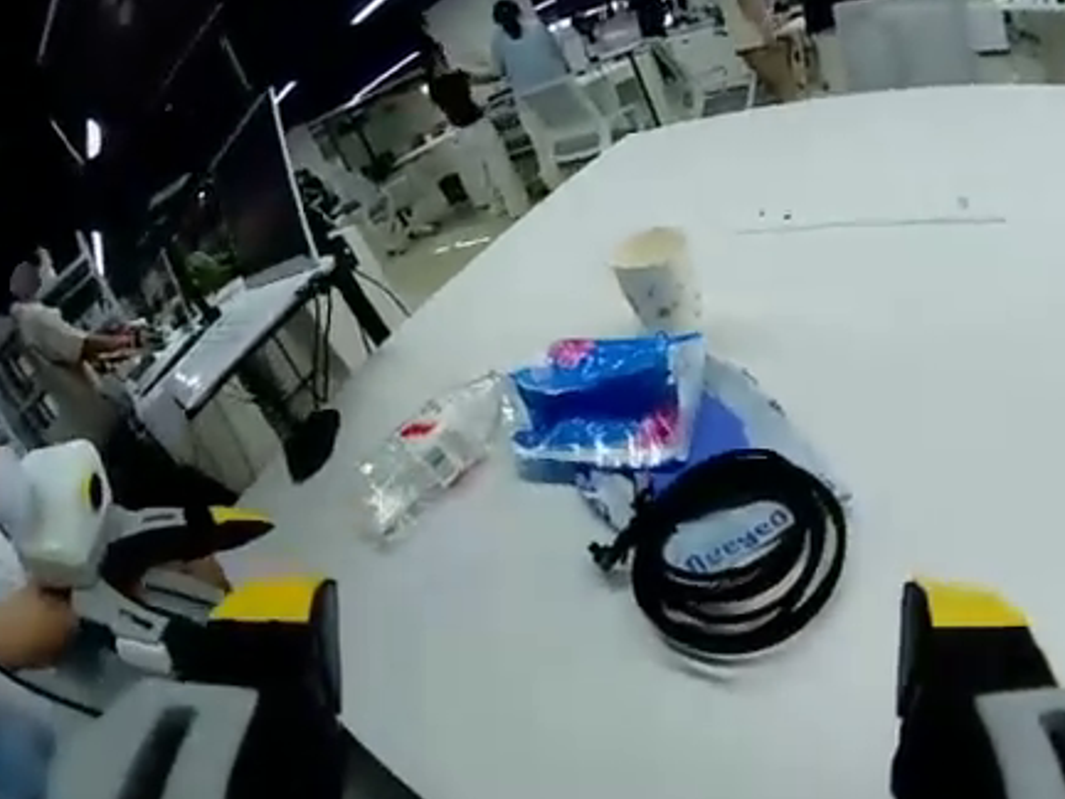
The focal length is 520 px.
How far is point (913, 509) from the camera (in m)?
0.229
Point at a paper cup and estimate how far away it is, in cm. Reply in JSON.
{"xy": [654, 270], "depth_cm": 38.0}
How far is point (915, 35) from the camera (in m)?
1.126
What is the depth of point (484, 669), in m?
0.248
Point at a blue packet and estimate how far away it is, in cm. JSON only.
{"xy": [610, 400], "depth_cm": 34.1}
